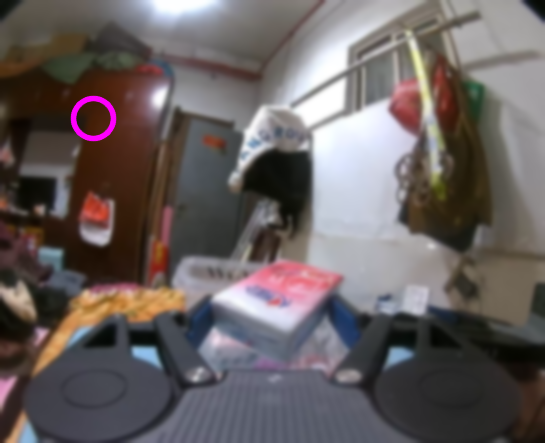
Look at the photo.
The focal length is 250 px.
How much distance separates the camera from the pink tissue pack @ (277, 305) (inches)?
5.0
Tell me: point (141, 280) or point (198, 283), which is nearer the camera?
point (198, 283)
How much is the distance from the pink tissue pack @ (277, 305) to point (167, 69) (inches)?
121.6
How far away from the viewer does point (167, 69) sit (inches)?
86.0
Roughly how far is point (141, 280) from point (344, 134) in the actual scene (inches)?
88.1
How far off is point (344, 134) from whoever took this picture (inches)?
50.2
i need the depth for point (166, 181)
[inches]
100.4
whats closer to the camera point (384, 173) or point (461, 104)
point (461, 104)
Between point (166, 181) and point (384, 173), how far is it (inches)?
90.1
